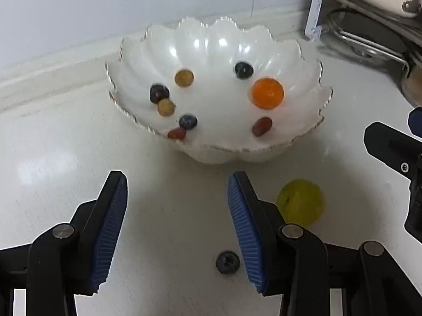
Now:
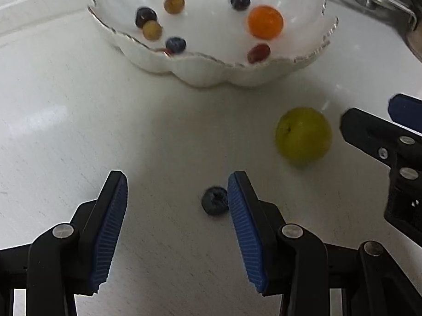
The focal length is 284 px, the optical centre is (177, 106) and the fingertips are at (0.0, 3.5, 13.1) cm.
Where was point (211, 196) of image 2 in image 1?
[224, 259]
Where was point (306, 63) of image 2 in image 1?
[304, 136]
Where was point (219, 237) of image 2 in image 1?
[231, 290]
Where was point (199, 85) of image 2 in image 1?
[210, 163]
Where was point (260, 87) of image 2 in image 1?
[264, 163]
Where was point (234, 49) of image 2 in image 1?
[240, 123]
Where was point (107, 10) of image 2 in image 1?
[124, 89]
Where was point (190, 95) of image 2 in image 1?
[202, 173]
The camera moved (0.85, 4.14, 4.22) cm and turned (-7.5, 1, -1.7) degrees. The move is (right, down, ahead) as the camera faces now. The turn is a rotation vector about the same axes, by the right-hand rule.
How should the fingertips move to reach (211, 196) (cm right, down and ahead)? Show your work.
Same point in image 1: (224, 259)
Lens distortion: too large to triangulate
Estimated depth ≈ 19.6 cm
Right of the camera ≈ 2.5 cm
Down from the camera ≈ 6.5 cm
Offset = (right, down, depth) - fingertips = (2.5, 6.5, 19.6) - (0.0, 3.5, 13.1) = (2.5, 3.0, 6.5) cm
Is that point where the fingertips would close? no
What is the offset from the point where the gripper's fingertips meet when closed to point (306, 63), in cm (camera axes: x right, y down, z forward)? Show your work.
Same point in image 1: (304, 136)
Lens distortion: too large to triangulate
Estimated depth ≈ 24.9 cm
Right of the camera ≈ 12.3 cm
Down from the camera ≈ -4.1 cm
Offset = (right, down, depth) - fingertips = (12.3, -4.1, 24.9) - (0.0, 3.5, 13.1) = (12.3, -7.6, 11.8) cm
Is that point where the fingertips would close? no
